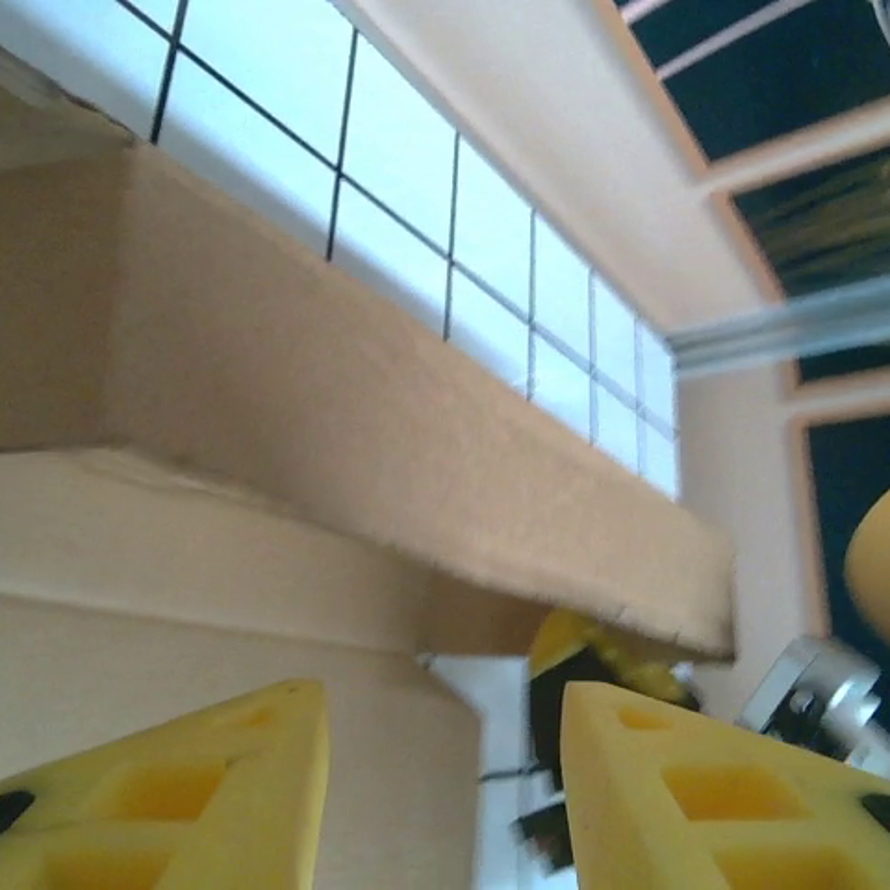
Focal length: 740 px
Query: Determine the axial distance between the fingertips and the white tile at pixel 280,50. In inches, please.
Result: 13.5 in.
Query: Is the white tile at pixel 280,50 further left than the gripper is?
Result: Yes.
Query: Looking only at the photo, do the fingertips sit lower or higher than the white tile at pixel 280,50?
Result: Lower.
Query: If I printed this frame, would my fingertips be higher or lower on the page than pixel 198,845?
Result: Higher.
